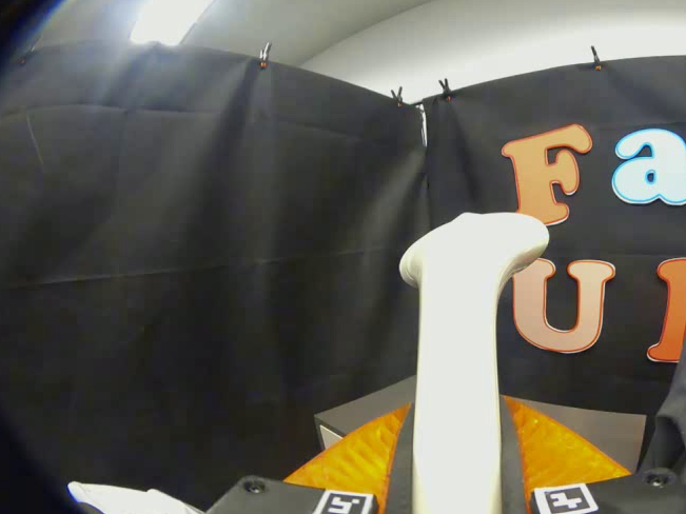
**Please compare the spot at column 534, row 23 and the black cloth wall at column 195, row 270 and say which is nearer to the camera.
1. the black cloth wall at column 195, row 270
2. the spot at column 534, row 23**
1.

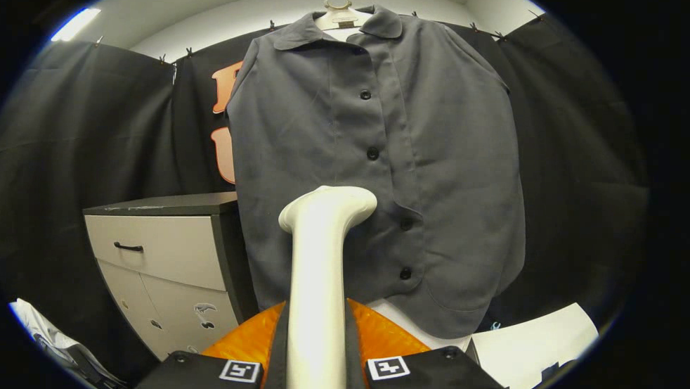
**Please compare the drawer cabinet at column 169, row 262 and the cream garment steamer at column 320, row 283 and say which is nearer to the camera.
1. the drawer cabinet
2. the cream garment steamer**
2.

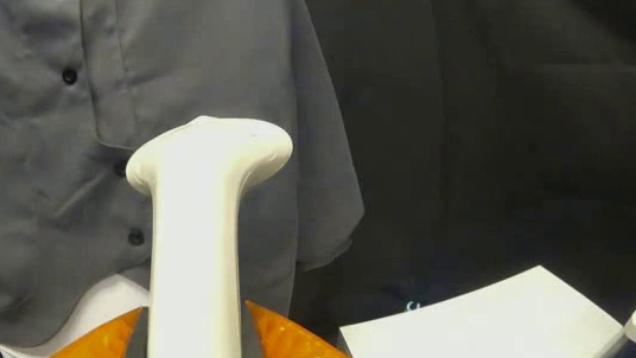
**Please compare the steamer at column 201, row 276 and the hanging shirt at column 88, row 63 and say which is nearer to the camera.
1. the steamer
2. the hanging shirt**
1.

